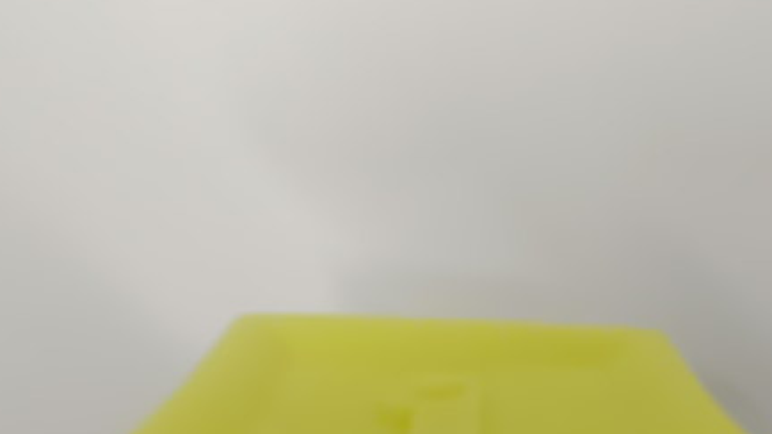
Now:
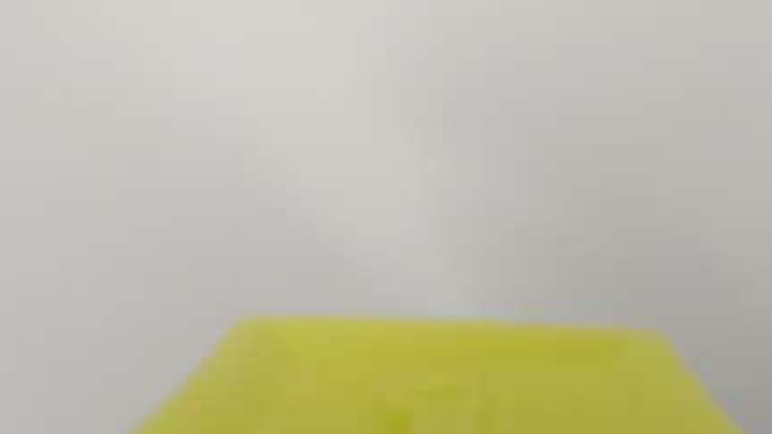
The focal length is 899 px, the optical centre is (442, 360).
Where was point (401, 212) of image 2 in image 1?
[375, 305]
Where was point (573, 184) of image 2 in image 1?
[702, 251]
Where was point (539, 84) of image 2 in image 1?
[644, 62]
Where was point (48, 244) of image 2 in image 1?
out of view
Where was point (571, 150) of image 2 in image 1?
[701, 188]
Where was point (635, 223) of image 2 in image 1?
out of view
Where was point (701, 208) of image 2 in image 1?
out of view
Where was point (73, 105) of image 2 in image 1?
out of view
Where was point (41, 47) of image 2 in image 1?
out of view
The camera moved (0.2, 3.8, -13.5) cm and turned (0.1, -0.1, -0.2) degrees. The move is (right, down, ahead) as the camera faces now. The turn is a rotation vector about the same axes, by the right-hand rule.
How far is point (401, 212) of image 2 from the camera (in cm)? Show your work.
Same point in image 1: (375, 305)
Lens distortion: small
Corrected for the turn = (375, 305) rotated by (-0.1, 0.1, 0.2) degrees = (377, 306)
Disparity in y = 306 − 212 = 94 px
Pixels from centre = 306 − 360 = -54 px
Depth = (focal length × move down − pixels from centre × move ahead) ÷ disparity = (899 × 3.8 − (-54) × (-13.5)) ÷ 94 = (3416.2 − 729) ÷ 94 = 2687.2 ÷ 94 = 28.6 cm
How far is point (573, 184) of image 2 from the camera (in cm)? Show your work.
Same point in image 1: (702, 251)
Lens distortion: small
Corrected for the turn = (702, 251) rotated by (-0.1, 0.1, 0.2) degrees = (704, 253)
Disparity in x = 704 − 573 = 131 px
Pixels from centre = 704 − 442 = 262 px
Depth = (focal length × move right − pixels from centre × move ahead) ÷ disparity = (899 × 0.2 − 262 × (-13.5)) ÷ 131 = (179.8 − (-3537)) ÷ 131 = 3716.8 ÷ 131 = 28.4 cm
